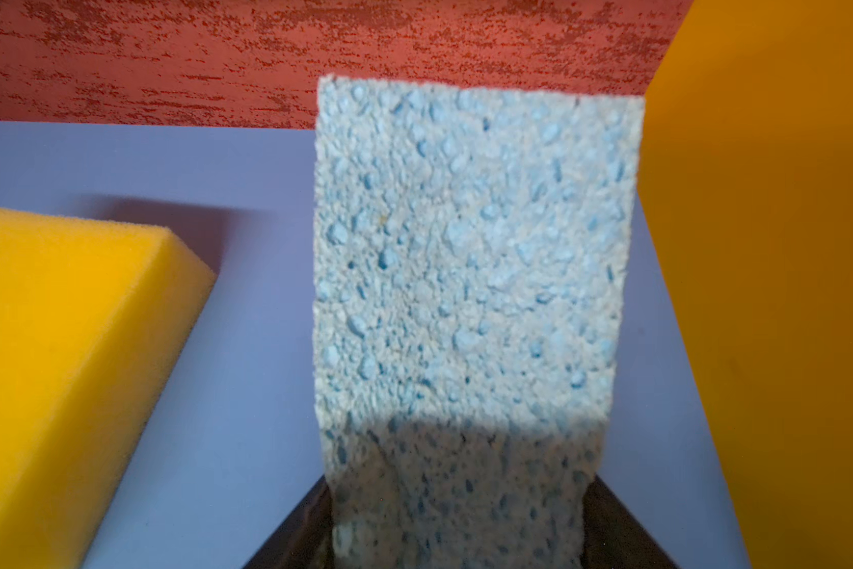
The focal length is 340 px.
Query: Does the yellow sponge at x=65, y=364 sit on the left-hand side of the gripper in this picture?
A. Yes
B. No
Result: A
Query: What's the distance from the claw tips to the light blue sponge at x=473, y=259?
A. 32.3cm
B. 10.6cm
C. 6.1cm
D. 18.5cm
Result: C
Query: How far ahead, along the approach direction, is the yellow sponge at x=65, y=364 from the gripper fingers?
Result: 1.6cm
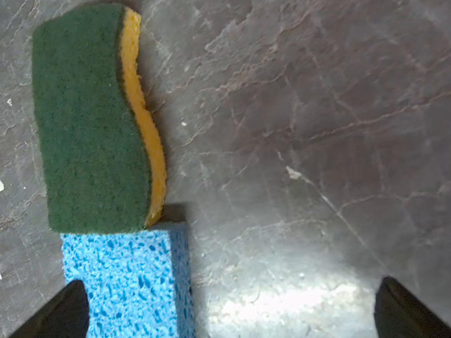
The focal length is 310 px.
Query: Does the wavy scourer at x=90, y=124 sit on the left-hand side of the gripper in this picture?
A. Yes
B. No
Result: A
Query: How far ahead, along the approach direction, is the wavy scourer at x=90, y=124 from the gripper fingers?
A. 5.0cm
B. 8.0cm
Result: B
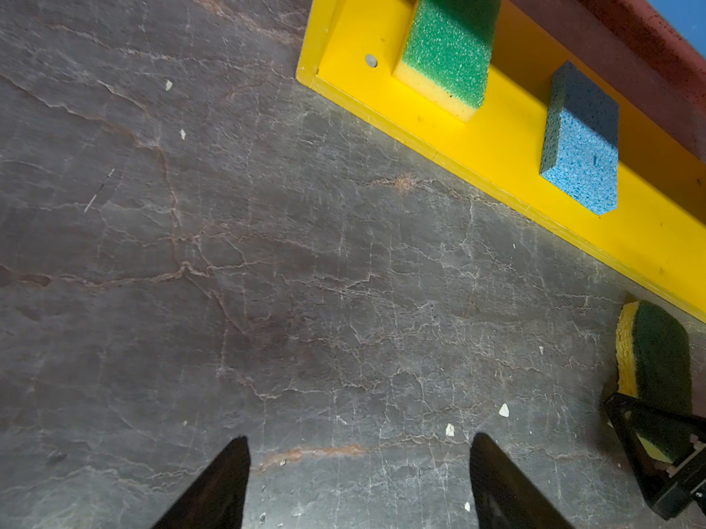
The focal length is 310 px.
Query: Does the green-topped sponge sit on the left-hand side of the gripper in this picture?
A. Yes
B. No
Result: B
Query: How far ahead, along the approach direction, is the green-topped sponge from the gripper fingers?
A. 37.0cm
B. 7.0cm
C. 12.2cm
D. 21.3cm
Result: D
